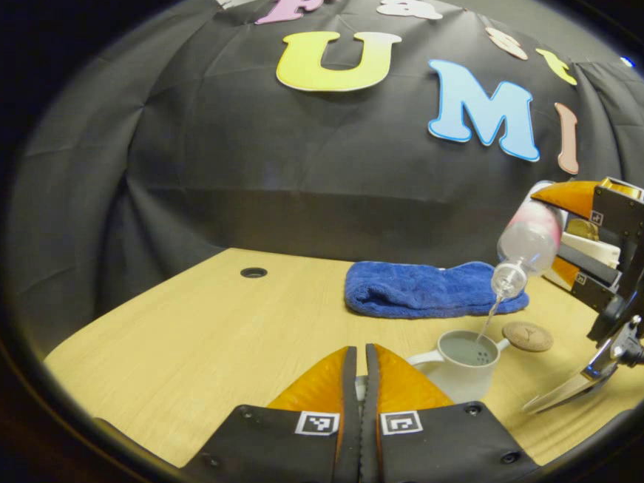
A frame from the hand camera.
- what depth is the spot at [242, 395] at
Round it. Use a full sentence.
- The spot at [242, 395] lies at roughly 7 in from the camera.
- Does the spot at [454, 231] lie farther from the camera than the spot at [465, 387]?
- yes
- How far away from the viewer does the table near [196, 328] sit? Round it. Use a full sentence.
- From the look of it, the table near [196, 328] is 11 in from the camera.
- distance camera the blue towel near [424, 286]
Round it. Use a full sentence.
- In camera coordinates, the blue towel near [424, 286] has a depth of 15 in.
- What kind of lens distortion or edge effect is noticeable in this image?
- Fisheye distortion with dark, rounded edges
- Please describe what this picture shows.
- A gripper on the right pours clear liquid from a bottle into a cup on a wooden table, with a folded cloth behind it, another gripper in the foreground, and colourful letters on a dark curtain.
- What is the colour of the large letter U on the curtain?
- Yellow
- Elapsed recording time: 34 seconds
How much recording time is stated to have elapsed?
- 34 seconds
